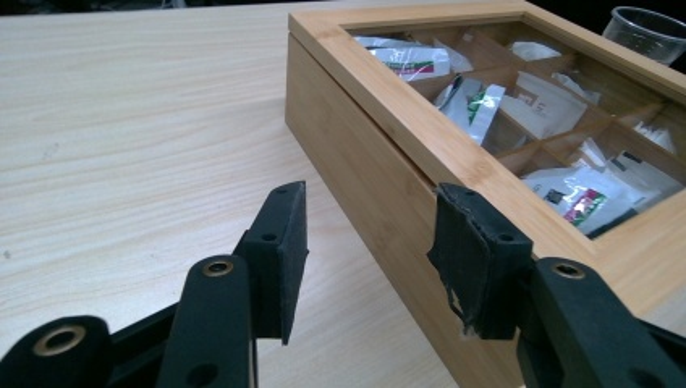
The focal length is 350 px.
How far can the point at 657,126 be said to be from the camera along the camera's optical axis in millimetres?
243

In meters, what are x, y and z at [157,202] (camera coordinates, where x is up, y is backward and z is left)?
(-0.005, -0.215, 0.114)

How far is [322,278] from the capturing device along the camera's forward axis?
197 mm

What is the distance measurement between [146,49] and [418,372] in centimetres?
35.7

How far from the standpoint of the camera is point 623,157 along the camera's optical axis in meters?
0.204

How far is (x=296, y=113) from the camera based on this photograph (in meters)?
0.258

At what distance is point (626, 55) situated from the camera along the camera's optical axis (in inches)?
10.03

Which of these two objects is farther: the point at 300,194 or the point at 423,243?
the point at 423,243

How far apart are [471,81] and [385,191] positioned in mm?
91

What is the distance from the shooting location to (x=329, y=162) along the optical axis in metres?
0.231

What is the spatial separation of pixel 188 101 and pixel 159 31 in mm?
132

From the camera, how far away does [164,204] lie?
0.705ft

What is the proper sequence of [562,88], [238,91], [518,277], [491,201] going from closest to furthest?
1. [518,277]
2. [491,201]
3. [562,88]
4. [238,91]

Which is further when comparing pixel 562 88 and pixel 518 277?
pixel 562 88

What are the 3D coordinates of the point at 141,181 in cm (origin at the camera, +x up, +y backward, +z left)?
(0.8, -22.5, 12.9)

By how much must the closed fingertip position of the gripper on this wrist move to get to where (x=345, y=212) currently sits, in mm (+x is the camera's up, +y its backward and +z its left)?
(-5, -116, 8)

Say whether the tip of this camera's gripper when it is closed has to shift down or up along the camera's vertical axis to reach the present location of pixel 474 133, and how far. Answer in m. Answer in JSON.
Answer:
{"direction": "up", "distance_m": 0.042}

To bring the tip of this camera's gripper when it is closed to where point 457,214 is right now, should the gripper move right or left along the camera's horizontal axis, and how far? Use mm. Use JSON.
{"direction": "right", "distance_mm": 19}

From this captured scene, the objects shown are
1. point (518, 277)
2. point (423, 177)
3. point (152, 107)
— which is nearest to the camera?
point (518, 277)

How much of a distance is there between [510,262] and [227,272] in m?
0.058

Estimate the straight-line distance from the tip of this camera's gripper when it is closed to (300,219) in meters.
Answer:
0.029

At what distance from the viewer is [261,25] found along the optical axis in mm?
404

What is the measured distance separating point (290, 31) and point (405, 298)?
18.3 centimetres

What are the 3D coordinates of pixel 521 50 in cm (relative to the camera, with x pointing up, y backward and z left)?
(11.4, -27.7, -14.2)

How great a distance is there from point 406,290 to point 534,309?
0.122 meters

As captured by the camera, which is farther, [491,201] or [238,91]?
[238,91]

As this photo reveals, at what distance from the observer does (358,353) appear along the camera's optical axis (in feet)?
0.566
